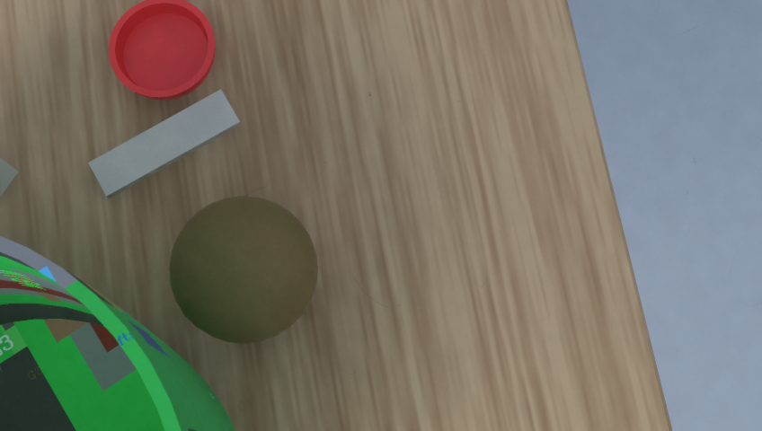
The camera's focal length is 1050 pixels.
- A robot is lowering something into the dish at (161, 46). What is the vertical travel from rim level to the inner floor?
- 1 cm
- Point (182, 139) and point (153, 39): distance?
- 6 cm
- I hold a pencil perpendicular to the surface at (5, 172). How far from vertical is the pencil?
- 90°
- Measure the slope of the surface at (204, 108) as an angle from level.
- 0°
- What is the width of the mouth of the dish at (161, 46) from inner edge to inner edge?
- 5 cm
